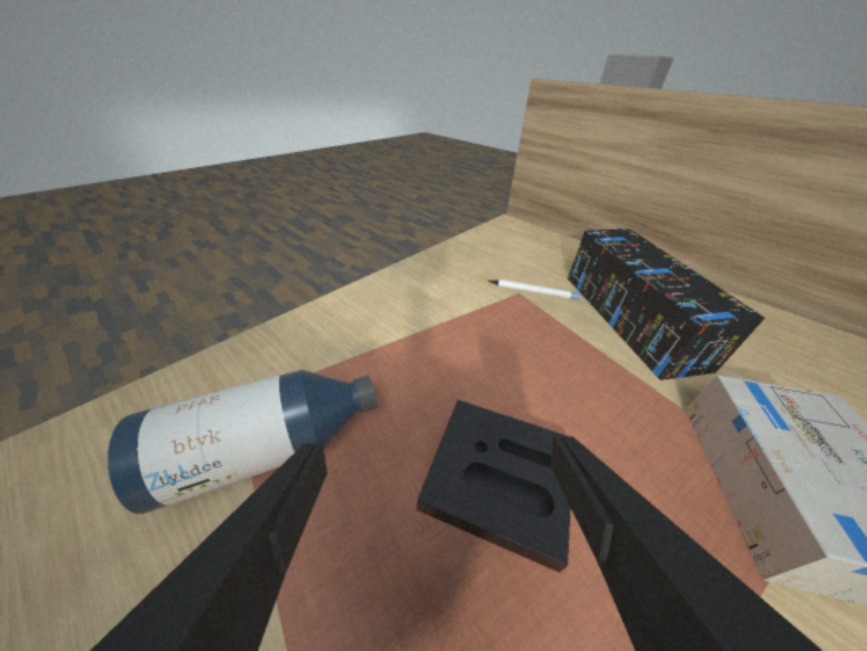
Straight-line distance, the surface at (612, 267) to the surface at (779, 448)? 9.2 in
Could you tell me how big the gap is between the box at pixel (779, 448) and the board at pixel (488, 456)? 4.6 in
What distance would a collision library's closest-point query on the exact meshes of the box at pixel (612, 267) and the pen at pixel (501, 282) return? 0.3 in
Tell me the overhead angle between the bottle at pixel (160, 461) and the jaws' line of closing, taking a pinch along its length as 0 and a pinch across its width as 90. 22 deg
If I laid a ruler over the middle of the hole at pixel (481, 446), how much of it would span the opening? 0.4 in
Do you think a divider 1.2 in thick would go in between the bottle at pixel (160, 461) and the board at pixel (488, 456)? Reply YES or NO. YES
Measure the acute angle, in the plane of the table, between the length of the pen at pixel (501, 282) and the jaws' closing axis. 16 deg
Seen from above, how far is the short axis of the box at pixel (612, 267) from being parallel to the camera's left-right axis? 12 deg
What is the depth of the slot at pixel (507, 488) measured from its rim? 0.4 in
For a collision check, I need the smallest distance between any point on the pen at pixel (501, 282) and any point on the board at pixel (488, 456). 9.0 in
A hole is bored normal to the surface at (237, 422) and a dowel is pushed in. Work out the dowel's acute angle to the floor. 63 deg
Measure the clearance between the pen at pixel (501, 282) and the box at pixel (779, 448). 7.3 in
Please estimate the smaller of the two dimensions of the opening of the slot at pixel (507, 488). 0.9 in
